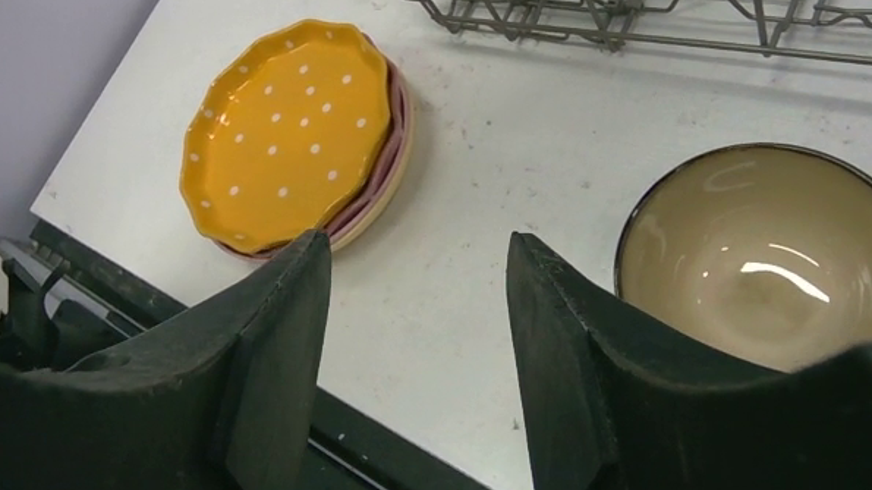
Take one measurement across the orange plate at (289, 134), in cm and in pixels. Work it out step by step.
True size ≈ 19.4 cm
Edges: (196, 226), (375, 47)
Size in the image = √((375 - 196)² + (226 - 47)²) = 253 px
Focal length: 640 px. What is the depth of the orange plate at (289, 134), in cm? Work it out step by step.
Depth = focal length · true size / size in the image = 640 · 19.4 / 253 = 49.1 cm
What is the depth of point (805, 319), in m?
0.32
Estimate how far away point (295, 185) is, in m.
0.48
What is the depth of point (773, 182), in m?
0.32
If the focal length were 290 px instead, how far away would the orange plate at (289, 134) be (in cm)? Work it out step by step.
Depth = focal length · true size / size in the image = 290 · 19.4 / 253 = 22.2 cm
